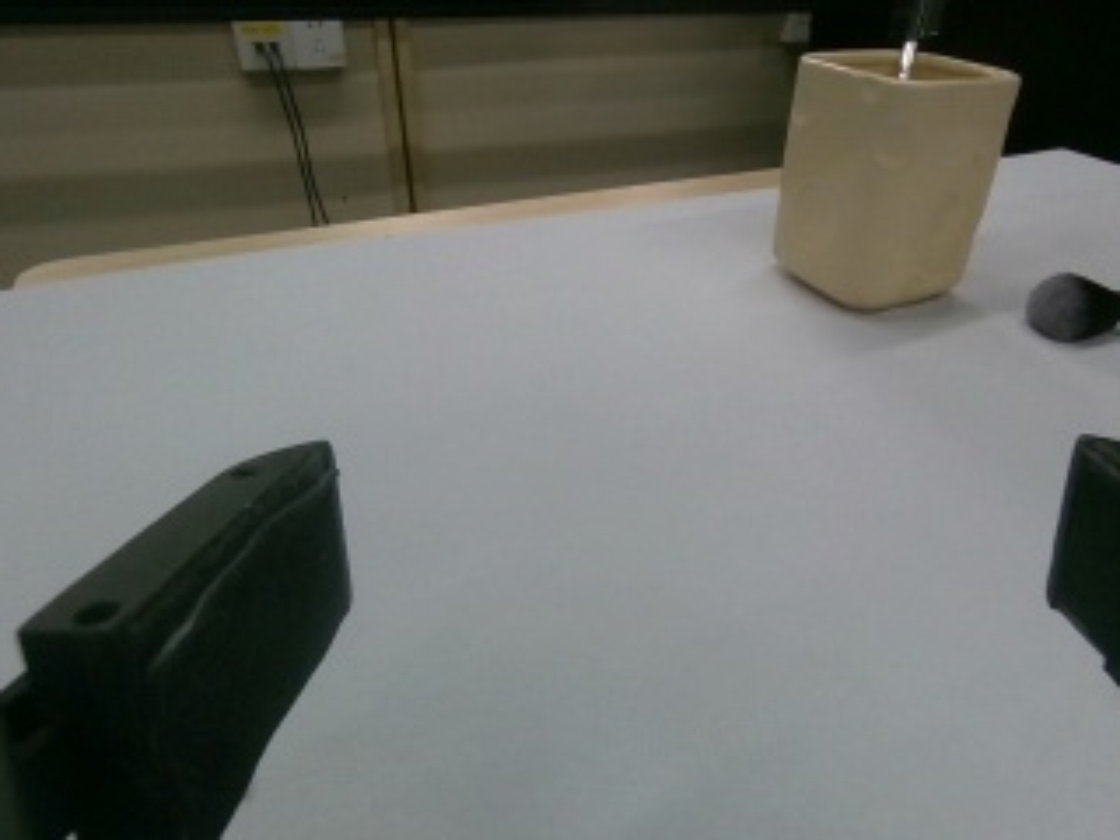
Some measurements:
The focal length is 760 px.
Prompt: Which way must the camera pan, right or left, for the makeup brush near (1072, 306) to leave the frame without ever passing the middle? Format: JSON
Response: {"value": "left"}

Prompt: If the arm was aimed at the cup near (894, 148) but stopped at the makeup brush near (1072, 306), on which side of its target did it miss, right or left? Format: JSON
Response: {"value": "right"}

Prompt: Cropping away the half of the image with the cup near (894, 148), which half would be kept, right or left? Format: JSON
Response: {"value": "left"}

